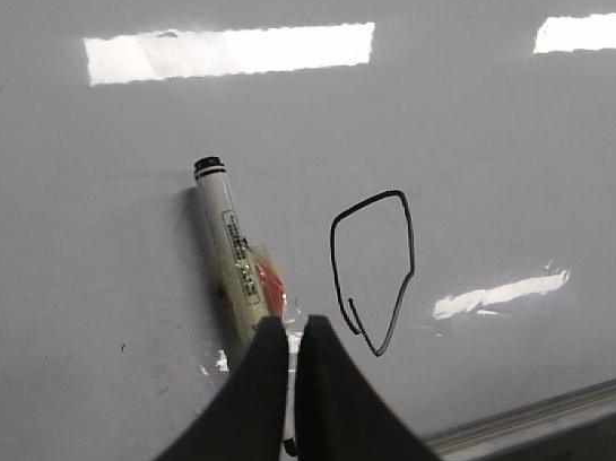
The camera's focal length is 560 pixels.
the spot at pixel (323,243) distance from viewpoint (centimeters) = 29
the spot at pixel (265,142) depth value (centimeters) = 29
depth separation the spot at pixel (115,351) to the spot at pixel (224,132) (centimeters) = 4
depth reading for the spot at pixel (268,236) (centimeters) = 28
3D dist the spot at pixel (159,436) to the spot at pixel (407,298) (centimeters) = 14
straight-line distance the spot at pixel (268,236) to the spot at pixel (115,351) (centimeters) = 9
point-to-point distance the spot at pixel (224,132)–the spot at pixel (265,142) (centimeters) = 2
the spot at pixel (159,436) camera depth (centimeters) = 24
